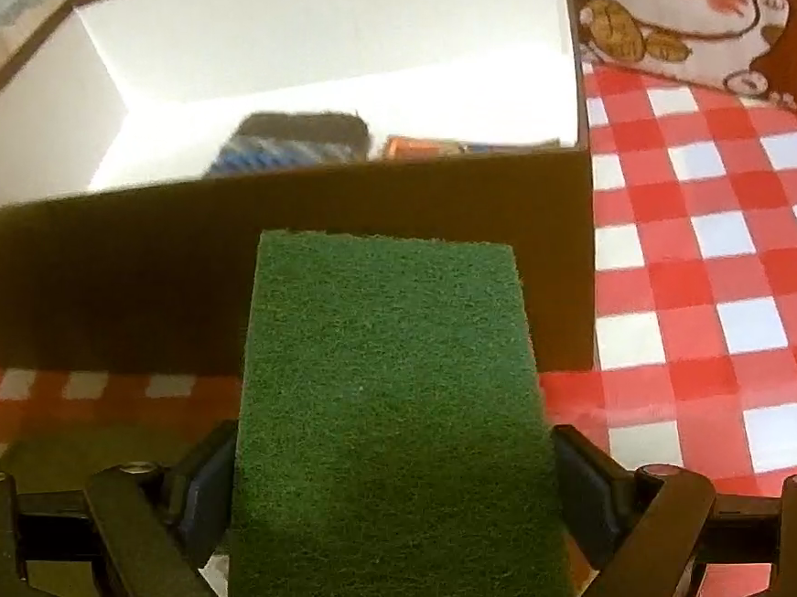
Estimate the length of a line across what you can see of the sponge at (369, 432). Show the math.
Physical span ~ 5.7 cm
Edge pixels: (240, 431), (547, 435)
Apparent span = sqrt((547 - 240)**2 + (435 - 431)**2) = 307 px
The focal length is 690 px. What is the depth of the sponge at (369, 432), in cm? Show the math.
Distance from the camera = focal length * physical span / apparent span = 690 * 5.7 / 307 = 12.8 cm
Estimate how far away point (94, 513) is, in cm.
8.0
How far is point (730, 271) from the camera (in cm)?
29.0
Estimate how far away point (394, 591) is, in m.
0.10
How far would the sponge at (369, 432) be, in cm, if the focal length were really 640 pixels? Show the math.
Distance from the camera = focal length * physical span / apparent span = 640 * 5.7 / 307 = 11.9 cm
